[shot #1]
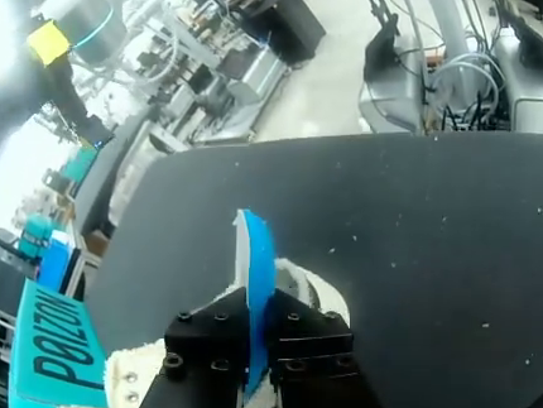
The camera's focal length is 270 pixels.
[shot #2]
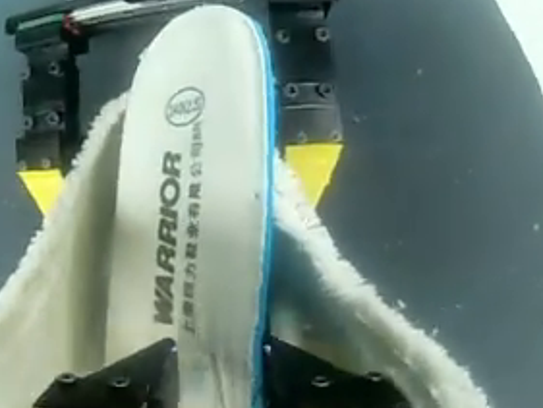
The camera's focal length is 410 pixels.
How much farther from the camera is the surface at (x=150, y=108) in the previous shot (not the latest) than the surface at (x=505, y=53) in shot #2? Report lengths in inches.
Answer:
35.5 inches
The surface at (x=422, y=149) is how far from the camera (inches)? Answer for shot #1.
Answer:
about 7.1 inches
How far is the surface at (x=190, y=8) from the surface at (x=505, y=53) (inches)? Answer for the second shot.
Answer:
about 6.8 inches
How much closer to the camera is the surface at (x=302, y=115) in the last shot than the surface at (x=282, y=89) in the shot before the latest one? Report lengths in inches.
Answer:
70.0 inches
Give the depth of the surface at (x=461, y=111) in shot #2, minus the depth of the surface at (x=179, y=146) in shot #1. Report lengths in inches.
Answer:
-42.2 inches
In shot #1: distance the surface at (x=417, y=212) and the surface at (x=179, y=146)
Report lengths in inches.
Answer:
about 49.5 inches
